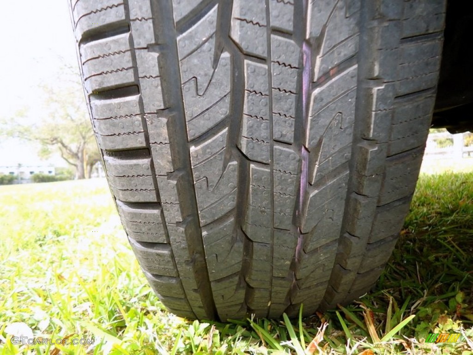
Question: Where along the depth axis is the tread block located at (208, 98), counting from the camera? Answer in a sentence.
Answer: Measured from the camera, the tread block located at (208, 98) is 27.7 cm away.

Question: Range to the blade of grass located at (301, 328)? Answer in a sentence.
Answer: The blade of grass located at (301, 328) appears at a camera distance of 34.6 cm.

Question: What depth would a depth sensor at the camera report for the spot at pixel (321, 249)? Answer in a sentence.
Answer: The depth at the spot at pixel (321, 249) is 31.7 cm.

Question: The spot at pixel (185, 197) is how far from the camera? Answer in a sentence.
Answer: The spot at pixel (185, 197) has a depth from the camera of 30.0 cm.

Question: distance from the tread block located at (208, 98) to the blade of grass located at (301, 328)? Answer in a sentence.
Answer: The vector from the tread block located at (208, 98) to the blade of grass located at (301, 328) has a length of 19.7 cm.

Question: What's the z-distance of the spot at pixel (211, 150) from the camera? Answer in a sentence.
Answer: The depth of the spot at pixel (211, 150) is 28.6 cm.

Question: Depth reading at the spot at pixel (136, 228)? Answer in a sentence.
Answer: Looking through the camera, the spot at pixel (136, 228) is about 32.2 cm away.

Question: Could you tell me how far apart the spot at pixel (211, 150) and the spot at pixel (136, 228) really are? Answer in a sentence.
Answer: The distance separating the spot at pixel (211, 150) and the spot at pixel (136, 228) is roughly 8.8 cm.

